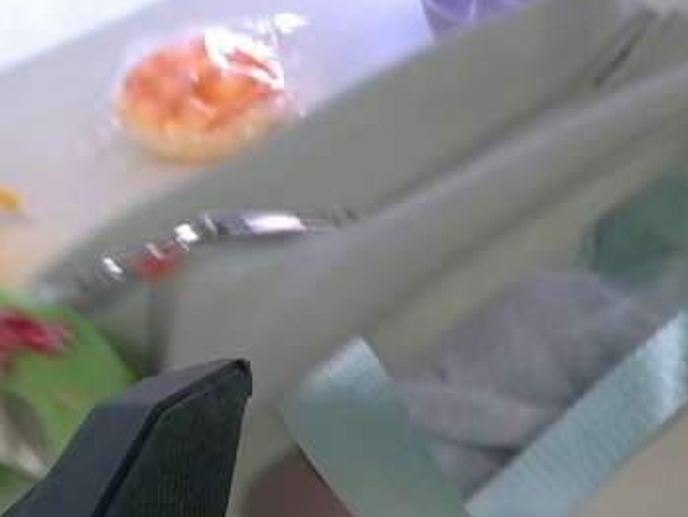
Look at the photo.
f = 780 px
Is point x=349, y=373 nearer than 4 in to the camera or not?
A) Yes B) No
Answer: B
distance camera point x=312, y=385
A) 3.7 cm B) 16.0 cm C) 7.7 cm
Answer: B
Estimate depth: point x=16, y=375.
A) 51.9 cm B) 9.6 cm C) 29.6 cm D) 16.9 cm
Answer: D
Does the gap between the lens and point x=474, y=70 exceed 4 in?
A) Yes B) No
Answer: A
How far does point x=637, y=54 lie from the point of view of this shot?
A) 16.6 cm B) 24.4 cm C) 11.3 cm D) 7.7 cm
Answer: B
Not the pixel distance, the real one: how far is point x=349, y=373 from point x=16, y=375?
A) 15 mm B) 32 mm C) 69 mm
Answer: C
